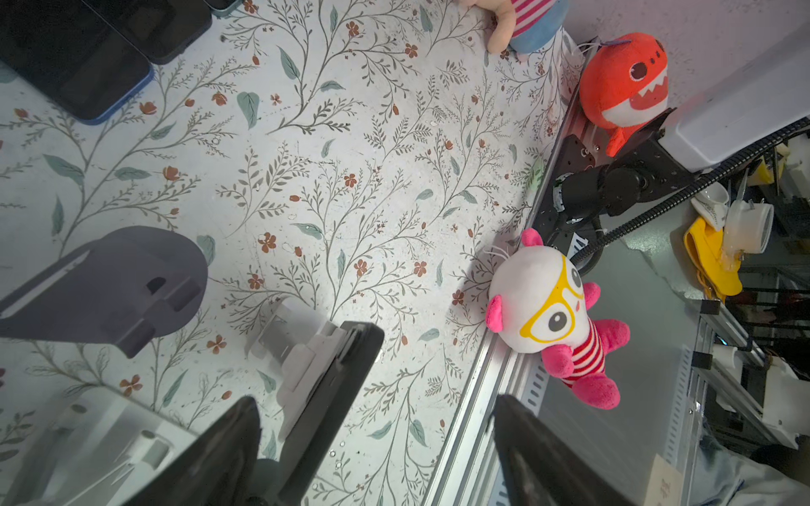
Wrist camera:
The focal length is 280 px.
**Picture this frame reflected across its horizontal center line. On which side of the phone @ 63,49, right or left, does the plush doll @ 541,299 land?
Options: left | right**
right

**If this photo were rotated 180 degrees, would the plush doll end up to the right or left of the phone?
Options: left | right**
left

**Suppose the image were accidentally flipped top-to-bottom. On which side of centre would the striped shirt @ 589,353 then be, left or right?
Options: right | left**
right

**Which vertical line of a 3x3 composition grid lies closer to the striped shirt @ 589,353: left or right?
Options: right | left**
right

